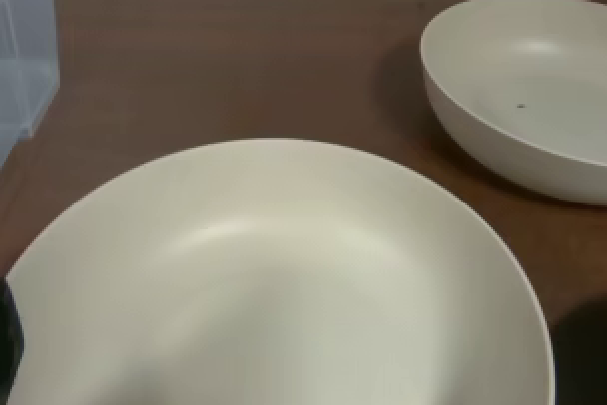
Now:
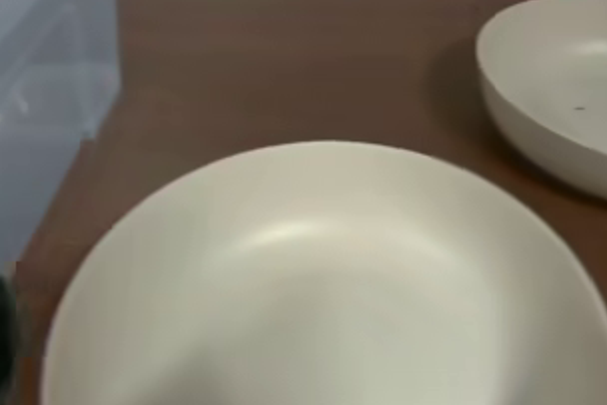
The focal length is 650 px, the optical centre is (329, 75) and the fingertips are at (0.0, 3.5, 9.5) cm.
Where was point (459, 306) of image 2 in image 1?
[399, 303]
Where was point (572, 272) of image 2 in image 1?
[509, 267]
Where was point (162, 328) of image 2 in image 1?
[101, 333]
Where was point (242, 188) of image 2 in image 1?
[180, 187]
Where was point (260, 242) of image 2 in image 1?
[199, 242]
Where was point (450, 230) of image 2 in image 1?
[391, 227]
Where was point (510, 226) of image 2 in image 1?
[449, 222]
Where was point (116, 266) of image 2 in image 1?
[50, 269]
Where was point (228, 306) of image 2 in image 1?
[167, 308]
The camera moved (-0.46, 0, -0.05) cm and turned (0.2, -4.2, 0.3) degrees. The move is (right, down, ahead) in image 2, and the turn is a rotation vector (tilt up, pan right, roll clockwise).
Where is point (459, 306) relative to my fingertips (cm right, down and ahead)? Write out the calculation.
Same point in image 1: (399, 303)
Lens distortion: small
With the camera's turn undone = (399, 303) rotated by (-0.2, 4.2, -0.3) degrees = (449, 308)
Shift in x = 449 - 459 = -10 px
Pixels from centre = 449 - 329 = 120 px
Depth = (focal length * move right - pixels from centre * move ahead) / shift = (650 * (-0.46) - 120 * (-0.05)) / (-10) = (-299 - (-6)) / (-10) = -293 / (-10) = 29.3 cm
Right of the camera = (x - centre x) * depth / focal length = (459 - 329) * 29.3 / 650 = 5.9 cm
Down from the camera = (y - centre y) * depth / focal length = (306 - 75) * 29.3 / 650 = 10.4 cm
Offset = (right, down, depth) - fingertips = (5.9, 10.4, 29.3) - (0.0, 3.5, 9.5) = (5.9, 6.9, 19.8) cm
If I closed now, would that point be between the fingertips? no
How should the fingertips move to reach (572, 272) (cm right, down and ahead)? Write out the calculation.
Same point in image 1: (509, 267)
Lens distortion: small
With the camera's turn undone = (509, 267) rotated by (-0.2, 4.2, -0.3) degrees = (563, 273)
Shift in x = 563 - 572 = -9 px, too small to triangulate
Depth by eye ~ 25.6 cm
Right of the camera = (x - centre x) * depth / focal length = (572 - 329) * 25.6 / 650 = 9.6 cm
Down from the camera = (y - centre y) * depth / focal length = (272 - 75) * 25.6 / 650 = 7.8 cm
Offset = (right, down, depth) - fingertips = (9.6, 7.8, 25.6) - (0.0, 3.5, 9.5) = (9.6, 4.3, 16.1) cm
If I closed now, would that point be between the fingertips? no
